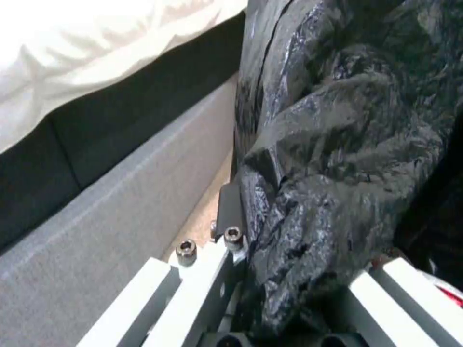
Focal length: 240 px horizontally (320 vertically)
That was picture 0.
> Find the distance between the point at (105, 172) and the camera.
42.9 cm
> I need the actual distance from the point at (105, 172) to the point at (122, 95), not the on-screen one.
11.0 cm
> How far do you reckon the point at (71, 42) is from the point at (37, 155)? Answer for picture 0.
13.6 cm
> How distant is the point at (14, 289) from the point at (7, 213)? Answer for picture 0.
7.8 cm
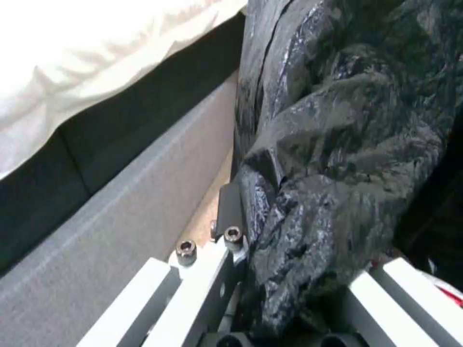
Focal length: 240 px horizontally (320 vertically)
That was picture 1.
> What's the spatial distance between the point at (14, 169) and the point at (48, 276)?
13.2 cm
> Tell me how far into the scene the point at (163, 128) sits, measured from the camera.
53.5 cm
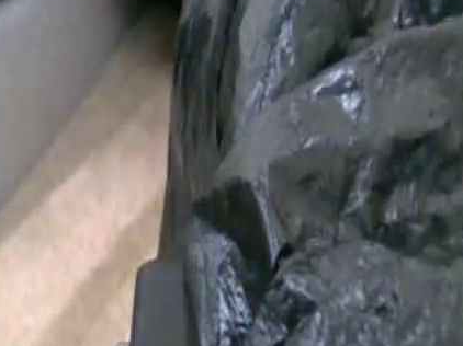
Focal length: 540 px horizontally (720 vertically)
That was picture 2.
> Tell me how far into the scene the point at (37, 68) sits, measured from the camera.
67.0 cm
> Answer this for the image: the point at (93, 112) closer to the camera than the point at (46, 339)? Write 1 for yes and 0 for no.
0
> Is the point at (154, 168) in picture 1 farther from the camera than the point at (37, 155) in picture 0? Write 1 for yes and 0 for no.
1
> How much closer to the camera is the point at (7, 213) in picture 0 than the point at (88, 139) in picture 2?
45.4 cm
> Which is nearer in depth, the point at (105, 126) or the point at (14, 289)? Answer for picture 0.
The point at (14, 289)
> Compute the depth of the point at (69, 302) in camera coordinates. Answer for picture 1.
37.5 cm
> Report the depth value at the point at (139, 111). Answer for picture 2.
84.1 cm
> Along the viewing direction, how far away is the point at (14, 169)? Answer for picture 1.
29.1 cm
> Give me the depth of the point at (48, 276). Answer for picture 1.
34.8 cm
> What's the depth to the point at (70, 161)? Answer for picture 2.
72.5 cm
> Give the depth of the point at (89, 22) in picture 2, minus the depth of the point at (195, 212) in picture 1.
16.4 cm
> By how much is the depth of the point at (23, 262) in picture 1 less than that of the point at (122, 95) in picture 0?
9.0 cm
